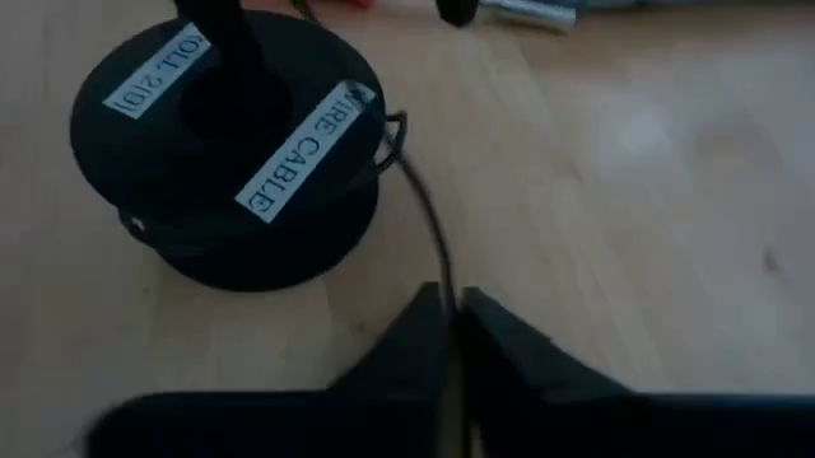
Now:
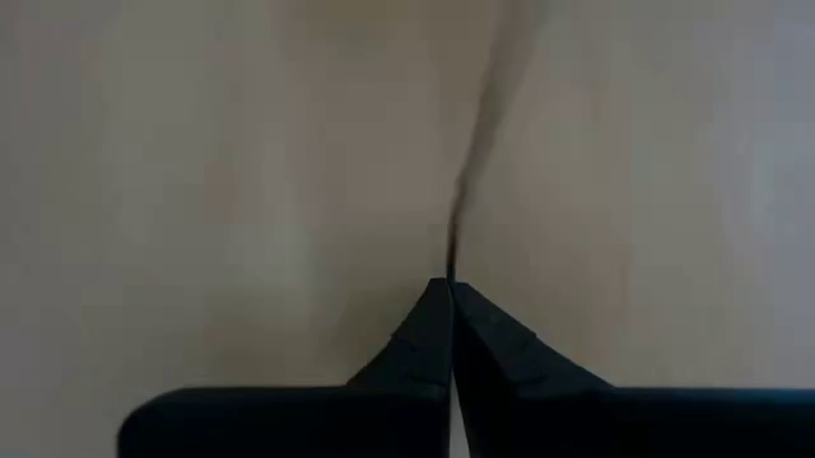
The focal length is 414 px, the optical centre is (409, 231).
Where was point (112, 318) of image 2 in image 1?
out of view
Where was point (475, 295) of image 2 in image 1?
on the gripper
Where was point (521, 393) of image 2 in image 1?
on the gripper
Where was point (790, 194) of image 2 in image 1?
out of view
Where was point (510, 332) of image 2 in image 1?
on the gripper
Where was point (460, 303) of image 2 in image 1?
on the gripper
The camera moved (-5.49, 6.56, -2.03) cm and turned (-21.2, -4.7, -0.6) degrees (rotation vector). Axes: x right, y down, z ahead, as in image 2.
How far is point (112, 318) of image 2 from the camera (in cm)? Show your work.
Same point in image 1: out of view, so can't triangulate
Depth ≈ 10.5 cm
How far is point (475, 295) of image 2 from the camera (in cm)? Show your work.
Same point in image 1: it moves with the camera, so can't triangulate
Depth ≈ 9.7 cm
